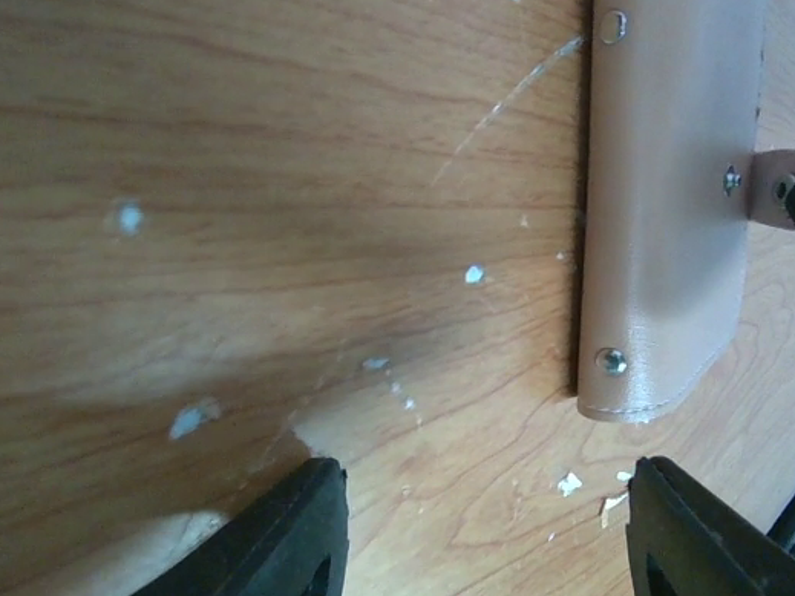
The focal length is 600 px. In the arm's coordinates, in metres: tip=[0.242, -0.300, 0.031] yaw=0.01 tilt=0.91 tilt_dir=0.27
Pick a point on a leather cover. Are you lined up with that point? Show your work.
Leather cover: pixel (673, 86)
Spot straight below the gripper: (395, 453)
Gap right in the image ≈ 0.065 m
Gap up in the image ≈ 0.066 m
Image right, in the arm's axes = (cos(yaw), sin(yaw)) = (cos(0.01), sin(0.01)) = (1.000, 0.010)
Image up, in the arm's axes = (-sin(yaw), cos(yaw)) = (-0.010, 1.000)
Move = gap right × image right + gap up × image up = 0.065 × (1.000, 0.010) + 0.066 × (-0.010, 1.000) = (0.064, 0.067) m
New position = tip + move = (0.242, -0.300) + (0.064, 0.067) = (0.306, -0.233) m
Length of the move = √(0.064² + 0.067²) = 0.093 m
Lined up (within 0.02 m)? 0.093 ≥ 0.02, so no
